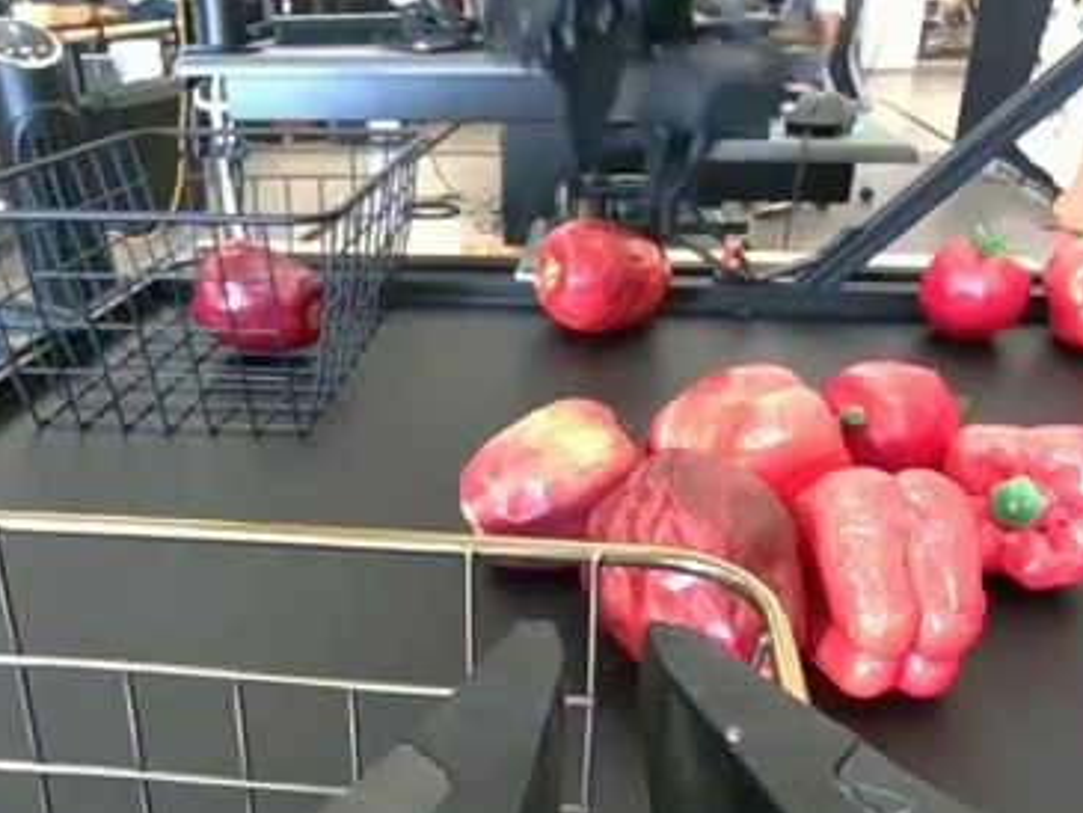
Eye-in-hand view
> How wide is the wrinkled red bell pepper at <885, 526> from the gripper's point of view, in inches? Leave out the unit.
2.0
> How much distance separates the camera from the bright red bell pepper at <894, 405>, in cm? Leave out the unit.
40.2
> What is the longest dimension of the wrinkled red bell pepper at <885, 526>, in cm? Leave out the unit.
7.8
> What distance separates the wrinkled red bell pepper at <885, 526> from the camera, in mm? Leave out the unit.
331
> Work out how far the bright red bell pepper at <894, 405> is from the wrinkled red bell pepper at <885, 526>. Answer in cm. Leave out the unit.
9.1
